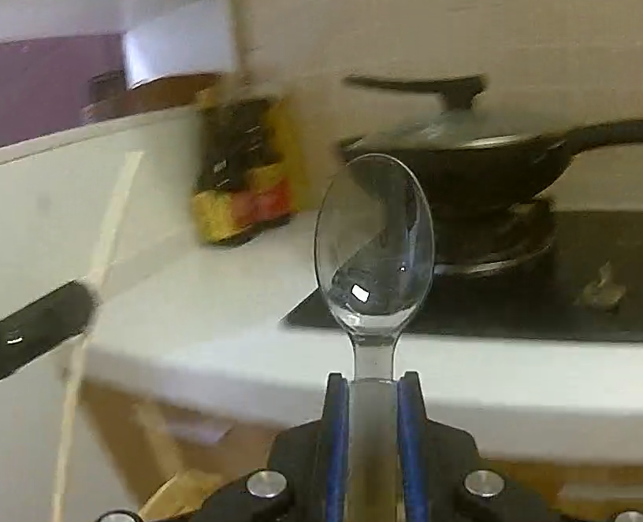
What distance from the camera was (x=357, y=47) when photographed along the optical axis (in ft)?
2.849

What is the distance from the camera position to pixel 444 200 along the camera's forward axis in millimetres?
524

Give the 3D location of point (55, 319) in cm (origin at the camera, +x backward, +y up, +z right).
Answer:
(-16.5, -2.1, -10.3)

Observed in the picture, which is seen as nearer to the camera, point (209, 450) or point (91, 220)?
point (209, 450)

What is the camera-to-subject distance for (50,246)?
1.985 feet

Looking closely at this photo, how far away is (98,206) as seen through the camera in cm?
68.0

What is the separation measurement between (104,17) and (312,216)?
638 millimetres

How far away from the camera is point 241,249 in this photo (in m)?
0.821

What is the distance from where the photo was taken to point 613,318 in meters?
0.375

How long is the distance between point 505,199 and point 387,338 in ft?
1.395

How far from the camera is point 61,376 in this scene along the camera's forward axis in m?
0.608

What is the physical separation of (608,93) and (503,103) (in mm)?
194

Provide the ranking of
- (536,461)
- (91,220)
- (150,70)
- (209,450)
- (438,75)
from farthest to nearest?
(150,70) > (438,75) > (91,220) > (209,450) > (536,461)

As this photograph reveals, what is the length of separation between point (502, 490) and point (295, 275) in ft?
1.870

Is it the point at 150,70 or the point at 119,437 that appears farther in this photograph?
the point at 150,70

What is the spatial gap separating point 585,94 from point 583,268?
0.406 metres

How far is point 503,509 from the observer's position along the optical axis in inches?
2.72

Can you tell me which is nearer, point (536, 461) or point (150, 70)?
point (536, 461)

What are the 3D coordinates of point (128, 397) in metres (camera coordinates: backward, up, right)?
(-0.548, -0.165, -0.241)

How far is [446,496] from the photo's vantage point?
77 millimetres

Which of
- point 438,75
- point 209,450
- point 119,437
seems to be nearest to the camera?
point 209,450

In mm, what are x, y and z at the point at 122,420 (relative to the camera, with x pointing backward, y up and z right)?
(-582, -207, -269)

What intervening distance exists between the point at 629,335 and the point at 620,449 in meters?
0.108
